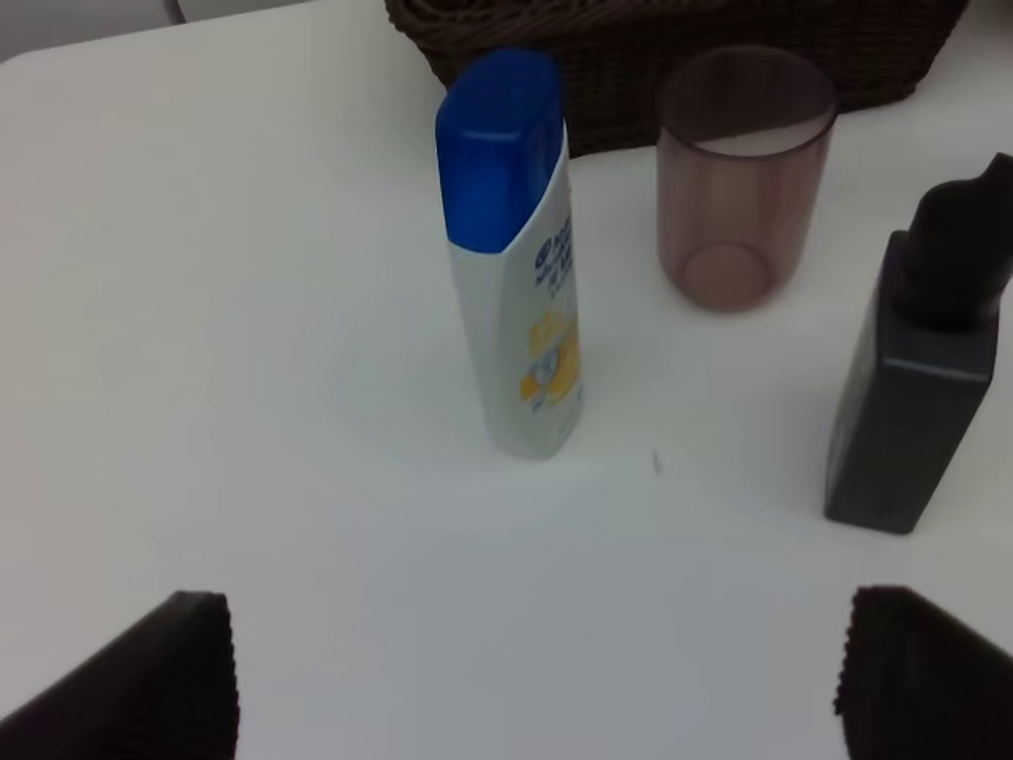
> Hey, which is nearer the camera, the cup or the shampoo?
The shampoo
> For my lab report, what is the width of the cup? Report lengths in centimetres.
6.6 cm
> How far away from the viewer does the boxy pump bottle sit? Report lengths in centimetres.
29.5 cm
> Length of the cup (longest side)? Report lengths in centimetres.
11.5 cm
